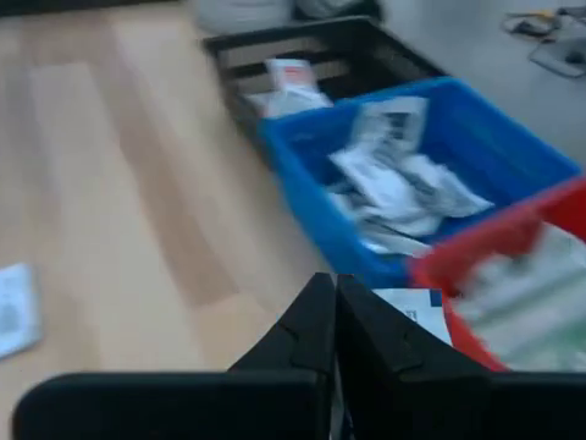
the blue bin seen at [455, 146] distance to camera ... 28.0 cm
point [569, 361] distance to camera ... 18.3 cm
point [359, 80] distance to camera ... 35.8 cm
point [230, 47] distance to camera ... 29.5 cm
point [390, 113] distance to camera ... 25.5 cm
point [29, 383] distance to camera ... 17.5 cm
